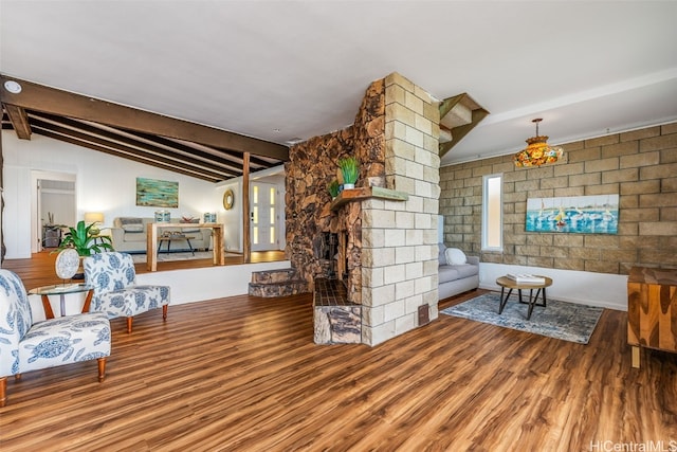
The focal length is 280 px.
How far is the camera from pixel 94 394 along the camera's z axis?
6.42 feet

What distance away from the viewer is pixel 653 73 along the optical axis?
2.88 metres

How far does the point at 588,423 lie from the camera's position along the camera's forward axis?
1.66m

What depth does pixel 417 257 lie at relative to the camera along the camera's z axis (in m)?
3.33

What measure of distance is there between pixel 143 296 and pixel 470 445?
135 inches

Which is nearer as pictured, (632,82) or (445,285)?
(632,82)

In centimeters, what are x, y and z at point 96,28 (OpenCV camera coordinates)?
(-196, -160, 230)

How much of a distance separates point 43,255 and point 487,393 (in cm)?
936

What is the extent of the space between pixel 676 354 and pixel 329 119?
4.58m

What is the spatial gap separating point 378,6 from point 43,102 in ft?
12.7

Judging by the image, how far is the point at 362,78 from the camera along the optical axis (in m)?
3.06

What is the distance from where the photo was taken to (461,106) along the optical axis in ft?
12.1

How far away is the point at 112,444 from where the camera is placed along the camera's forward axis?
1489 millimetres

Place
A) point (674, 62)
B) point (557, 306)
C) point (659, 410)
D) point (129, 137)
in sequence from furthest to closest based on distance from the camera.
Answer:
point (129, 137) > point (557, 306) > point (674, 62) > point (659, 410)

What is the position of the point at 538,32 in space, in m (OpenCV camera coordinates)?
(1.63, -1.57, 2.31)

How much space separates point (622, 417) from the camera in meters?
1.71

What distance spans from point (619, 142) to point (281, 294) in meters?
5.66

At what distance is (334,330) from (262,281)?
2500mm

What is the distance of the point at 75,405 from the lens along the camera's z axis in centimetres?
183

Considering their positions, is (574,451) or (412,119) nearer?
(574,451)

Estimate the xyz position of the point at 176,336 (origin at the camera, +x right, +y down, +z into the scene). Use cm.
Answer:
(-173, 117, 302)

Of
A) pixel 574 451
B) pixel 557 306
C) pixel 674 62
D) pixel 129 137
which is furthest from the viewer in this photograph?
pixel 129 137

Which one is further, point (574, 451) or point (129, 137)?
point (129, 137)
